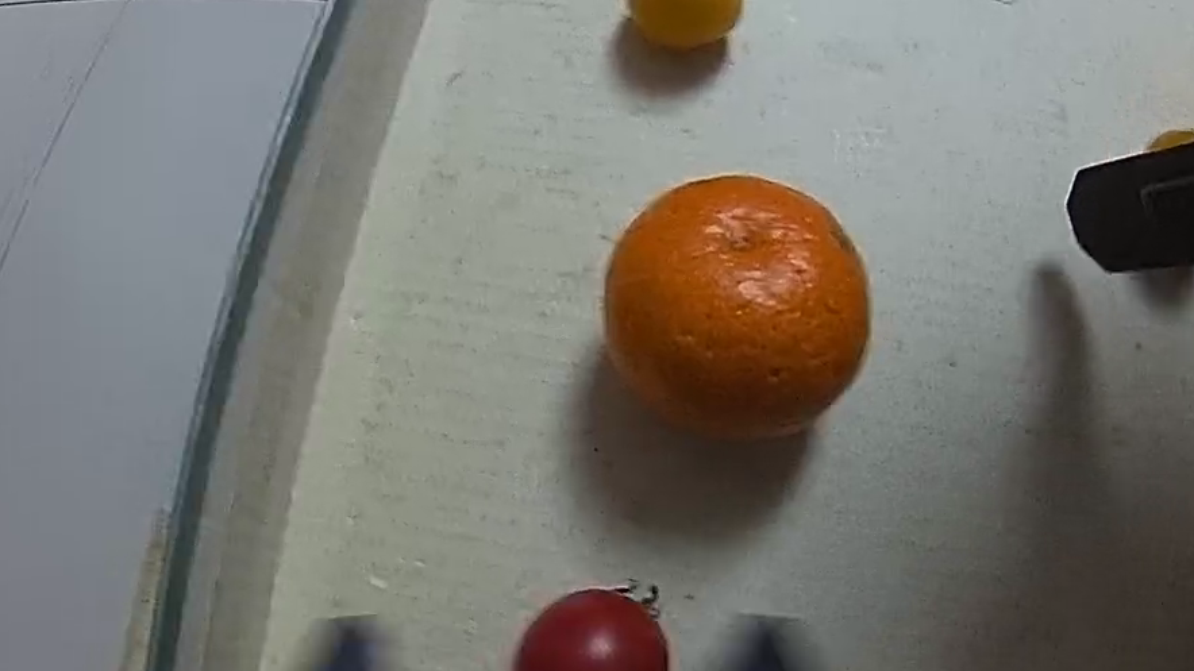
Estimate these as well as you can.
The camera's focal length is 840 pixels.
Sorting the red tomato at x=590, y=664 and the mandarin at x=734, y=293 by pixel row counted from the top, largest first, which ends up first in the list: the red tomato at x=590, y=664 or the mandarin at x=734, y=293? The red tomato
Counting pixel columns from the left edge, does the shallow tray at x=1101, y=531 come before the middle column? No
Suppose a camera move to centre the shallow tray at x=1101, y=531 is too large. Which side of centre will the shallow tray at x=1101, y=531 end up on, right or left? Left
